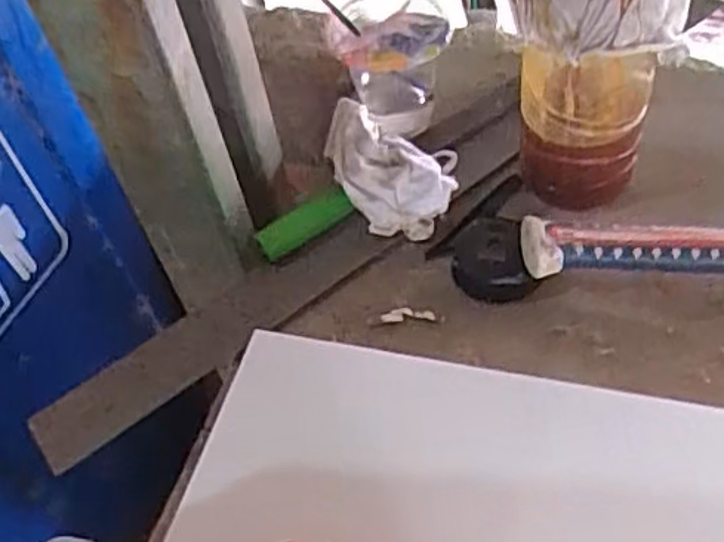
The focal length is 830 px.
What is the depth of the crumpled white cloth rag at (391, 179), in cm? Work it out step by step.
Edge pixels: (325, 143), (448, 208)
Actual span: about 10.7 cm
Apparent span = sqrt((448 - 325)^2 + (208 - 143)^2) = 139 px
Depth = focal length * actual span / apparent span = 830 * 10.7 / 139 = 63.9 cm
